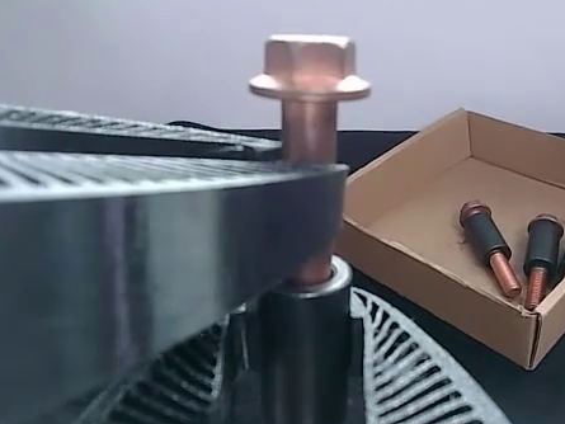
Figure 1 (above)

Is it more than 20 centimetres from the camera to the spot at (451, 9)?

Yes.

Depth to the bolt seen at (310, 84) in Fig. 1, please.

9.5 centimetres.

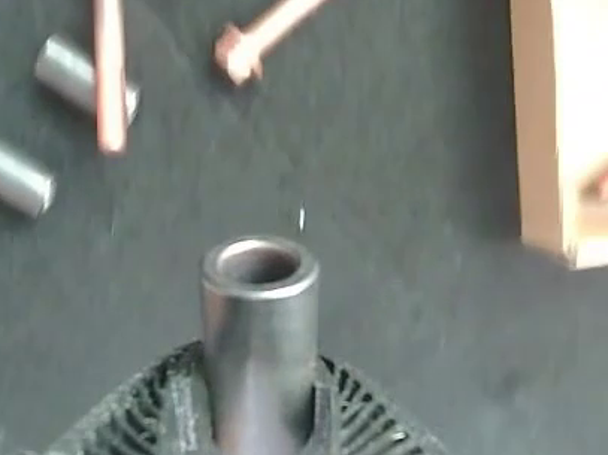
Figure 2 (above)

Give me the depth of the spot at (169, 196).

26.7 centimetres.

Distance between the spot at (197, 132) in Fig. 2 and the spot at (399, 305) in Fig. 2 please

11.0 centimetres.

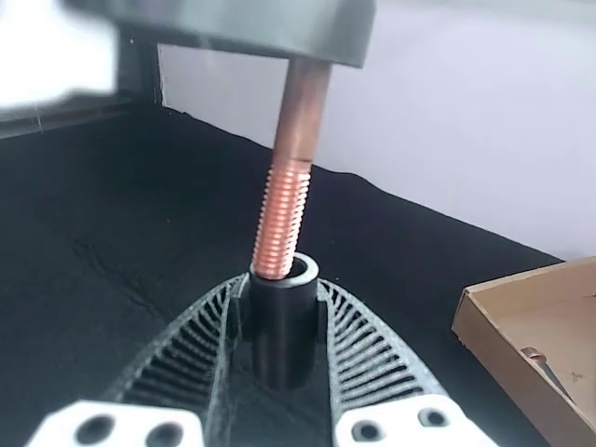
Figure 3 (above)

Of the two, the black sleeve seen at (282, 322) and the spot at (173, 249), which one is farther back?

The spot at (173, 249).

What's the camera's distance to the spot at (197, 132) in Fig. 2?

26.7 centimetres.

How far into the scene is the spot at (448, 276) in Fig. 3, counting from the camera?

41.2 centimetres.

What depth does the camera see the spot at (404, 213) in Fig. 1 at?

40.9 centimetres.

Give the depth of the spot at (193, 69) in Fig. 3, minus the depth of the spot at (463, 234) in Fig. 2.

35.1 centimetres.

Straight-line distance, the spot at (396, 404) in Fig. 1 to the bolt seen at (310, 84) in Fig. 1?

5.4 centimetres.

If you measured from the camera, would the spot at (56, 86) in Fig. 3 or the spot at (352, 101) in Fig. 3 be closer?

The spot at (352, 101) in Fig. 3.

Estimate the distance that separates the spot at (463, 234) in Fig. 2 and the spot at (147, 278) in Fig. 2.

13.3 centimetres.

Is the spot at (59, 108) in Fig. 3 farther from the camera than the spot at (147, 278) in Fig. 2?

Yes.

